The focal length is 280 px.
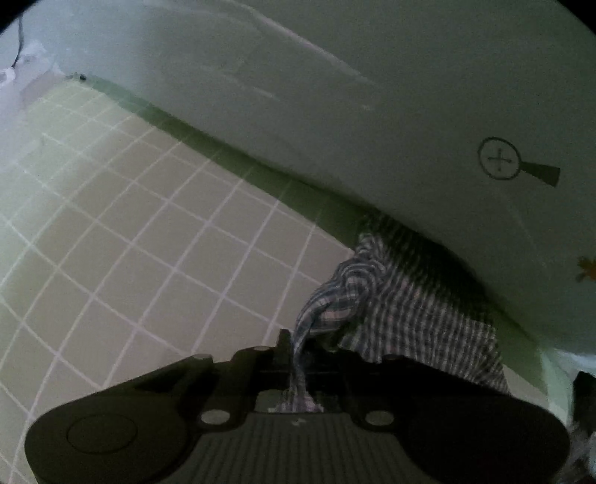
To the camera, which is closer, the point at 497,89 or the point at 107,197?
the point at 497,89

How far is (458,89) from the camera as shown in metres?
0.090

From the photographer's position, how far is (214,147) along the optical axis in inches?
9.47

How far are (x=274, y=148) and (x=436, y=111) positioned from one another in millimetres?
130

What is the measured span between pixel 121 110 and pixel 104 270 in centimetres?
19.8

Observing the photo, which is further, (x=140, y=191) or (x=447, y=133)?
(x=140, y=191)

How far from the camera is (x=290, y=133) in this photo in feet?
0.590

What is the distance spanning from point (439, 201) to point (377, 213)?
0.064 meters

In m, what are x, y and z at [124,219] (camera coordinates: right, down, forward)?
(-0.129, -0.035, 0.176)

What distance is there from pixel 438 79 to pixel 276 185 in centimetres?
17.3

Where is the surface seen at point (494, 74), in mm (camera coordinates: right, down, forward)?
(83, -80, 73)

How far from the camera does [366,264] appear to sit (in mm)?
183

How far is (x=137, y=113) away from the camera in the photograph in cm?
22.9

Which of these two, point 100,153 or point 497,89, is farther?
point 100,153

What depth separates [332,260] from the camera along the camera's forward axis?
22.7 centimetres

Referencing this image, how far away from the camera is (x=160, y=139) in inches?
8.80

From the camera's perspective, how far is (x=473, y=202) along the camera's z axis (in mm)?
142
